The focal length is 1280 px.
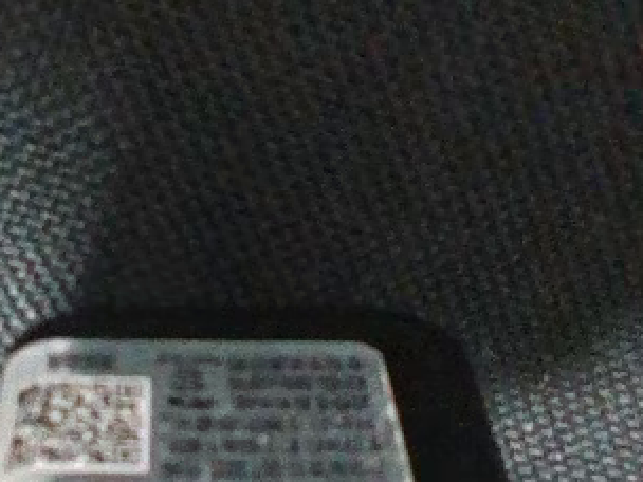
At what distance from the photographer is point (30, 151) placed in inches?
5.05

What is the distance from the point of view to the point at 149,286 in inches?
5.41

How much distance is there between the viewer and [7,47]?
124 mm

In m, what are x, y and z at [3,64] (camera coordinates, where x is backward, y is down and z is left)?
(-0.125, -0.017, 0.031)

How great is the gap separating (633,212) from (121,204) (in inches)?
2.15

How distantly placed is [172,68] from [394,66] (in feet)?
0.073

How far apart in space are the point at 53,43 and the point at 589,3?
5.3cm

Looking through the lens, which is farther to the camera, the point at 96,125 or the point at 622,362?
the point at 622,362

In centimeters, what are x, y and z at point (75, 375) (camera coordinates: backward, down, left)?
(-9.8, 1.0, 1.9)

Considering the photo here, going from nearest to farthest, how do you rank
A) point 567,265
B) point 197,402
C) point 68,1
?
point 197,402, point 68,1, point 567,265

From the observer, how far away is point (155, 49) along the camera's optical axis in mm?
126

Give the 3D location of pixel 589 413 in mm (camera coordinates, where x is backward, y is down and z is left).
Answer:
(-153, 20, -31)

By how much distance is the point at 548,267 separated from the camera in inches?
5.66

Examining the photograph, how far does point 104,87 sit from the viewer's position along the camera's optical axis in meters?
0.127

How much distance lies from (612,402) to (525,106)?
3.9 centimetres

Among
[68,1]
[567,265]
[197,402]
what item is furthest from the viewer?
[567,265]

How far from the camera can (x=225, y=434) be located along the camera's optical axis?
0.095 m

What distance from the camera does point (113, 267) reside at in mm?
136

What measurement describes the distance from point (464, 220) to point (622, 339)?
25 millimetres

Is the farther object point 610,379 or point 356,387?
point 610,379

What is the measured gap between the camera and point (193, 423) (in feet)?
0.312

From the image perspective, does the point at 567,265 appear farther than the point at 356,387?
Yes
